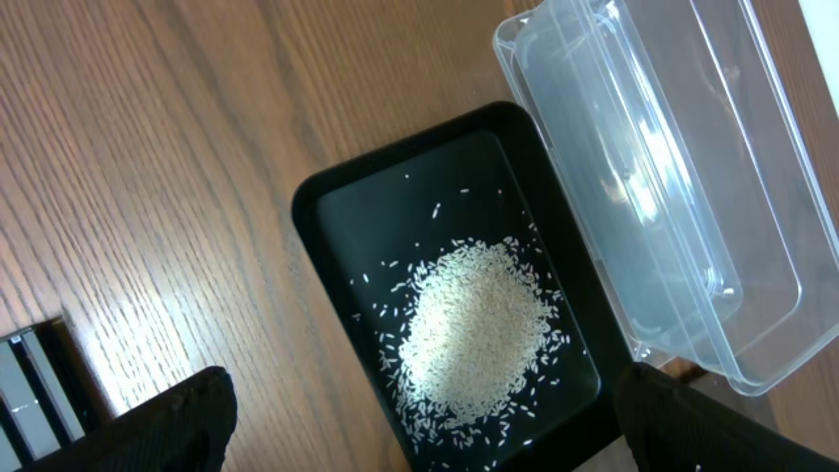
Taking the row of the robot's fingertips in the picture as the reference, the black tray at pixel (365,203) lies above it.
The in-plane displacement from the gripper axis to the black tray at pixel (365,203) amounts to 1.7 in to the left and 1.7 in down.
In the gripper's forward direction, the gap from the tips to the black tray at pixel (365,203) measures 8.6 in.
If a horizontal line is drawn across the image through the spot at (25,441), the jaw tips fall above it.
